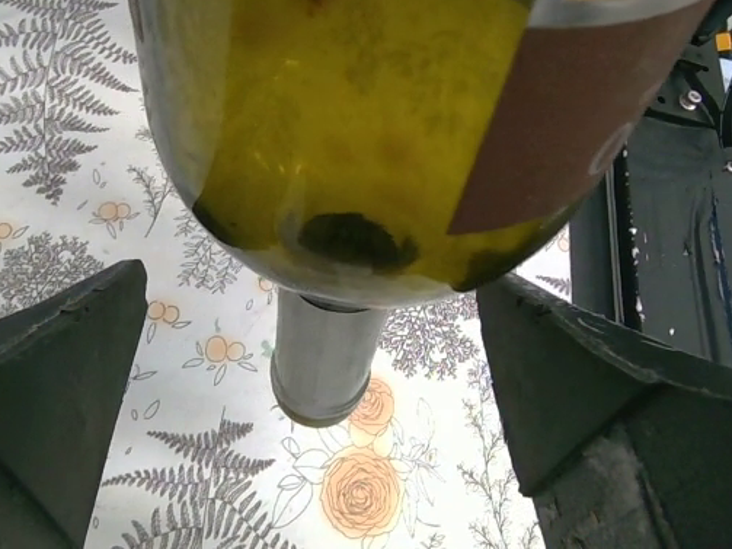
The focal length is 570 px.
Q: If the image were wrongly displayed as its mirror image, which way would one look from the wine bottle seen at (405, 50) to find the brown label seen at (579, 86), left or right? Format: JSON
A: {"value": "left"}
Q: On the horizontal interval spanning the centers of the brown label seen at (579, 86) and the wine bottle seen at (405, 50), which end, right or left, is the brown label seen at (579, 86) at? Format: JSON
A: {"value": "right"}
